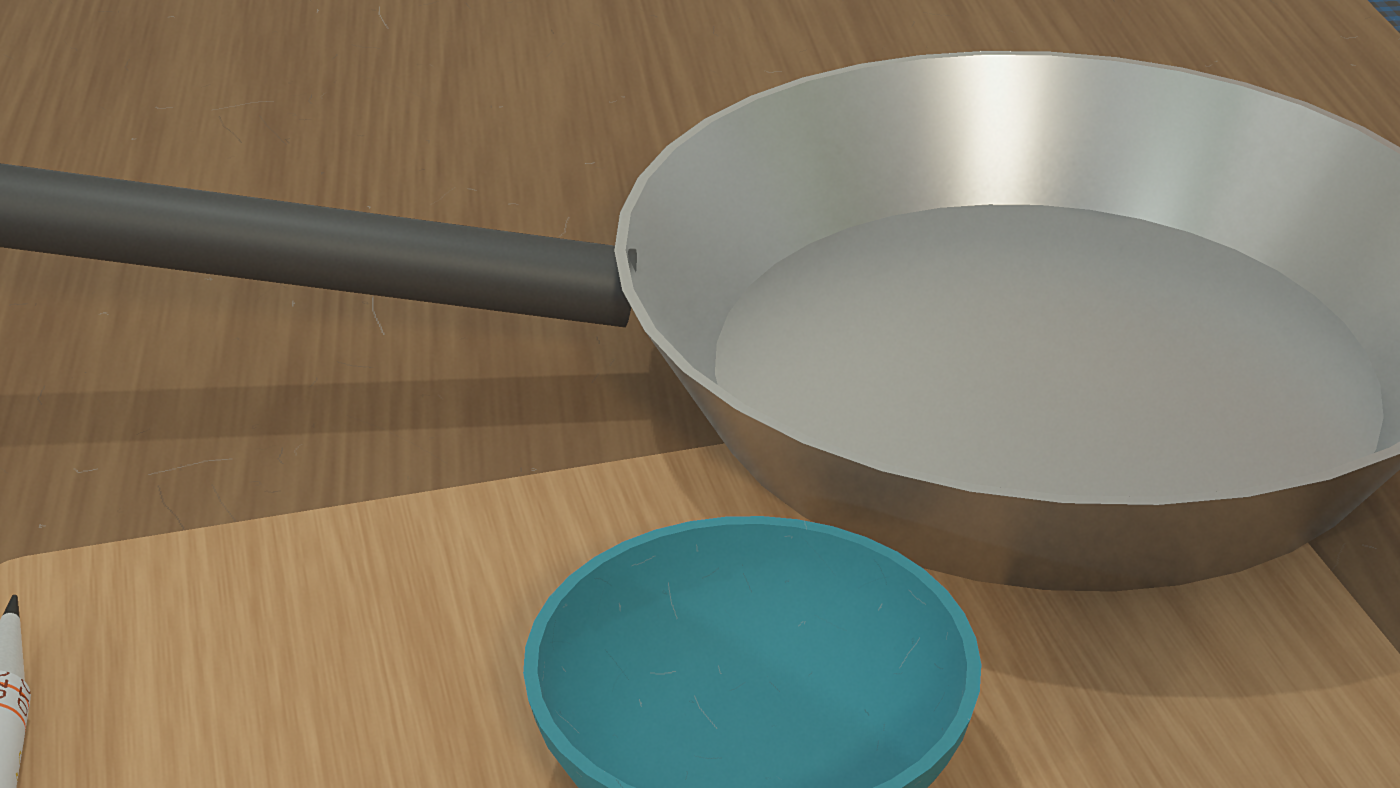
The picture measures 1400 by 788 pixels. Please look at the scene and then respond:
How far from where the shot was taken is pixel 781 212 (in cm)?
62.8

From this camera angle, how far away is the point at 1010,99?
0.651m

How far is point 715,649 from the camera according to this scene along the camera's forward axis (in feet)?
1.552

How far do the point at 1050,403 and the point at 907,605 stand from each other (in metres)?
0.121

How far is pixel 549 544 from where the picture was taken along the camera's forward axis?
51.7 centimetres

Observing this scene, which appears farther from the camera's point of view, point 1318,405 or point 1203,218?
point 1203,218

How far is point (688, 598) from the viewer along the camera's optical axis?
0.474m

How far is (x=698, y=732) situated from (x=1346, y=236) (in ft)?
0.887

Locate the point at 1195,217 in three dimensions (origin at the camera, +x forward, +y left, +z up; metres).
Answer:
(0.637, -0.155, 0.055)

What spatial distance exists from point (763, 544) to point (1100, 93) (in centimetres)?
24.5

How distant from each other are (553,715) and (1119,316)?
0.243m

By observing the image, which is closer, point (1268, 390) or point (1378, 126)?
point (1268, 390)

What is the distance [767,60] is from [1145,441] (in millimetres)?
269

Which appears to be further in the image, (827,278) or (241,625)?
(827,278)

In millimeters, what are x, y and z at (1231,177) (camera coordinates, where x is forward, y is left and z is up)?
(631, -165, 67)

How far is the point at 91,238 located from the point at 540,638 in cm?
17.8

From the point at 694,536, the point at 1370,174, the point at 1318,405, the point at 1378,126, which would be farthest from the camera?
the point at 1378,126

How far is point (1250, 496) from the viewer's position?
457 millimetres

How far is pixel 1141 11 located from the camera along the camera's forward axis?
792 mm

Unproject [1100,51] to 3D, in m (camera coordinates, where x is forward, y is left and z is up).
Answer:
(0.762, -0.150, 0.128)

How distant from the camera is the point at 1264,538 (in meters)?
0.487

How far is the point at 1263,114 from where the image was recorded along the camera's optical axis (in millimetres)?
626

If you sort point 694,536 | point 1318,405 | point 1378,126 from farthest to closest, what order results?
point 1378,126 > point 1318,405 > point 694,536
